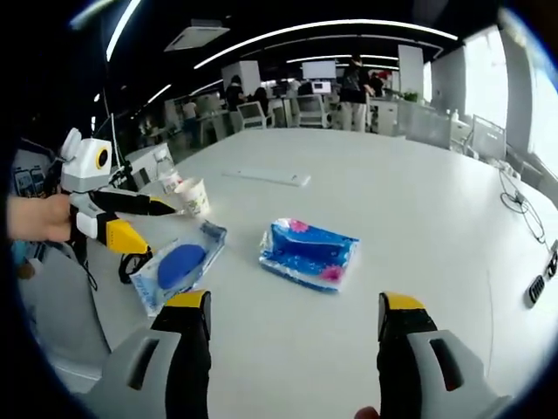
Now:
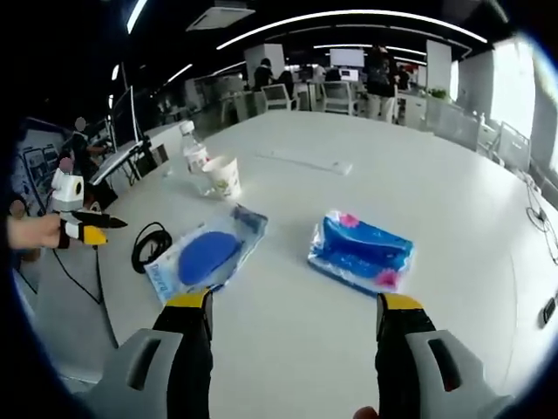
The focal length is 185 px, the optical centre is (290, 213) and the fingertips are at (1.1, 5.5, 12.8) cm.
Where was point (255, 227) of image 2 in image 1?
[217, 238]
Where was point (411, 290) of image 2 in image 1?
[355, 282]
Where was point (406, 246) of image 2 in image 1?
[346, 243]
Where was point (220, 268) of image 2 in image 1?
[190, 273]
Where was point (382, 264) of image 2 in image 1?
[326, 262]
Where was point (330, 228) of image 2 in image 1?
[277, 233]
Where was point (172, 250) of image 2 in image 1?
[152, 261]
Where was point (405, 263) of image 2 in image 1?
[347, 258]
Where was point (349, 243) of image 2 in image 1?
[294, 244]
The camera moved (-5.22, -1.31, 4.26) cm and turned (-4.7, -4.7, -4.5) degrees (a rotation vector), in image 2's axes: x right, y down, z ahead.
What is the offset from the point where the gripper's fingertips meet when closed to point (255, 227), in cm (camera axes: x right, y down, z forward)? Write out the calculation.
Same point in image 1: (217, 238)
Lens distortion: too large to triangulate
Depth ≈ 28.0 cm
Right of the camera ≈ -5.5 cm
Down from the camera ≈ 2.2 cm
Offset = (right, down, depth) - fingertips = (-5.5, 2.2, 28.0) - (1.1, 5.5, 12.8) = (-6.6, -3.3, 15.2) cm
Would the fingertips close on that exact spot? no
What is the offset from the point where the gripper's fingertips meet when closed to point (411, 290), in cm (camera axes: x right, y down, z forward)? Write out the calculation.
Same point in image 1: (355, 282)
Lens distortion: too large to triangulate
Depth ≈ 19.0 cm
Right of the camera ≈ 15.9 cm
Down from the camera ≈ 10.2 cm
Offset = (right, down, depth) - fingertips = (15.9, 10.2, 19.0) - (1.1, 5.5, 12.8) = (14.8, 4.7, 6.2) cm
Would the fingertips close on that exact spot? no
